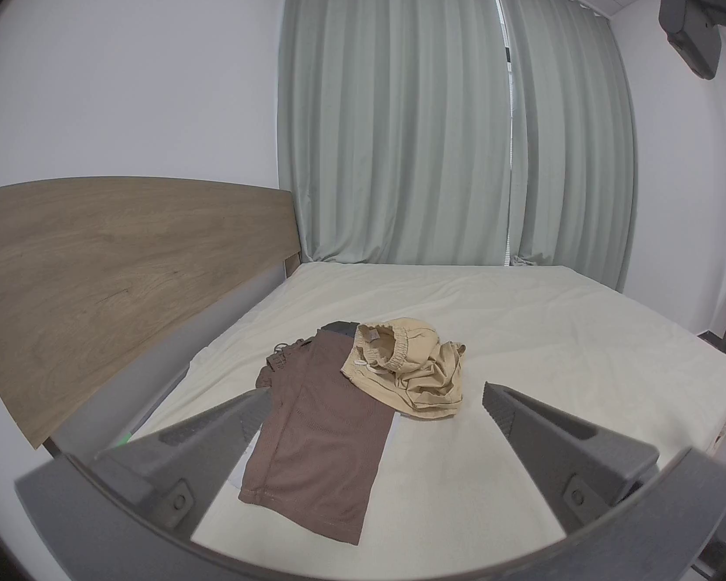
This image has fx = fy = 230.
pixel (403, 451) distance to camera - 33 centimeters
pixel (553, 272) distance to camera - 125 centimeters
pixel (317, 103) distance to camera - 111 centimeters
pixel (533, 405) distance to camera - 6 centimeters
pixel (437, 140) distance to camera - 118 centimeters
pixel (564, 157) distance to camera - 107 centimeters
